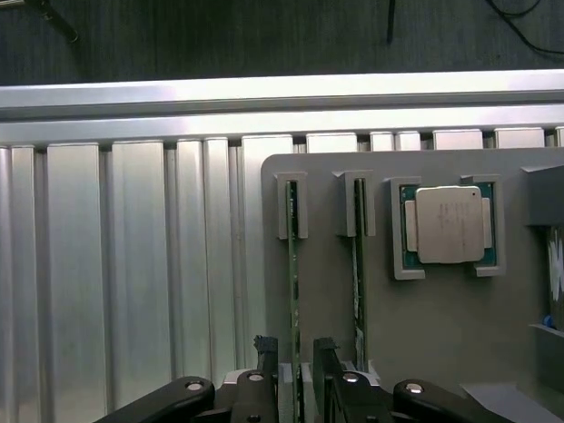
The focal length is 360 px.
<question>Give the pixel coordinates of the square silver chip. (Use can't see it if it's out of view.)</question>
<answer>(447,226)</answer>
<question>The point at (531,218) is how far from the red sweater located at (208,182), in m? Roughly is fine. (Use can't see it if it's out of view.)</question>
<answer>can't see it</answer>
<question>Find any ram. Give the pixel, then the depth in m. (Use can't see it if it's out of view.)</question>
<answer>(294,266), 0.20 m</answer>
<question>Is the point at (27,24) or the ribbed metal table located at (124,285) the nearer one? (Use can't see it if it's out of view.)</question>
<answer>The ribbed metal table located at (124,285)</answer>
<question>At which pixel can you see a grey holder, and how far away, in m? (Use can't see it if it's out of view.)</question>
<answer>(443,347), 0.21 m</answer>
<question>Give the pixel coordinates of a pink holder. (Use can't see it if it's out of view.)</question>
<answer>can't see it</answer>
